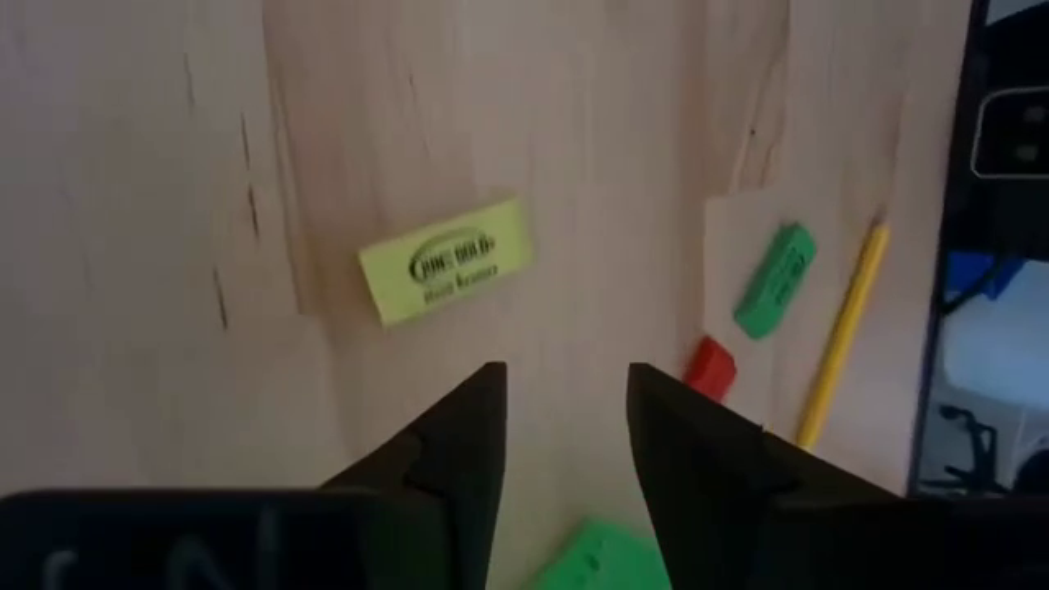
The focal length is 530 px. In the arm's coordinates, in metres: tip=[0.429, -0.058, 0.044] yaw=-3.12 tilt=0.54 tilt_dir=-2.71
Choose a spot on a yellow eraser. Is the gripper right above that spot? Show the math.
Yellow eraser: at (428, 267)
Going straight down, the gripper lands at: (476, 343)
Offset right in the picture ≈ -0.016 m
Offset up in the picture ≈ 0.023 m
Picture right, in the arm's axes = (cos(yaw), sin(yaw)) = (cos(-3.12), sin(-3.12)) = (-1.000, -0.022)
Picture up, in the arm's axes = (-sin(yaw), cos(yaw)) = (0.022, -1.000)
Move = offset right × picture right + offset up × picture up = -0.016 × (-1.000, -0.022) + 0.023 × (0.022, -1.000) = (0.017, -0.023) m
Goal = tip + move = (0.429, -0.058) + (0.017, -0.023) = (0.446, -0.081) m
Length of the move = √(0.017² + (-0.023)²) = 0.029 m
Lined up (within 0.02 m)? 0.029 ≥ 0.02, so no
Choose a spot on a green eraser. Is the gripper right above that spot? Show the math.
Green eraser: at (792, 251)
Going straight down, the gripper lands at: (476, 343)
Offset right in the picture ≈ 0.143 m
Offset up in the picture ≈ 0.024 m
Picture right, in the arm's axes = (cos(yaw), sin(yaw)) = (cos(-3.12), sin(-3.12)) = (-1.000, -0.022)
Picture up, in the arm's axes = (-sin(yaw), cos(yaw)) = (0.022, -1.000)
Move = offset right × picture right + offset up × picture up = 0.143 × (-1.000, -0.022) + 0.024 × (0.022, -1.000) = (-0.142, -0.027) m
Goal = tip + move = (0.429, -0.058) + (-0.142, -0.027) = (0.287, -0.085) m
Length of the move = √((-0.142)² + (-0.027)²) = 0.145 m
Lined up (within 0.02 m)? 0.145 ≥ 0.02, so no
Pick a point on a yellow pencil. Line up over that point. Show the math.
Yellow pencil: at (821, 395)
Going straight down, the gripper lands at: (476, 343)
Offset right in the picture ≈ 0.184 m
Offset up in the picture ≈ -0.048 m
Picture right, in the arm's axes = (cos(yaw), sin(yaw)) = (cos(-3.12), sin(-3.12)) = (-1.000, -0.022)
Picture up, in the arm's axes = (-sin(yaw), cos(yaw)) = (0.022, -1.000)
Move = offset right × picture right + offset up × picture up = 0.184 × (-1.000, -0.022) + (-0.048) × (0.022, -1.000) = (-0.185, 0.044) m
Goal = tip + move = (0.429, -0.058) + (-0.185, 0.044) = (0.244, -0.014) m
Length of the move = √((-0.185)² + 0.044²) = 0.190 m
Lined up already (within 0.02 m)? 0.190 ≥ 0.02, so no
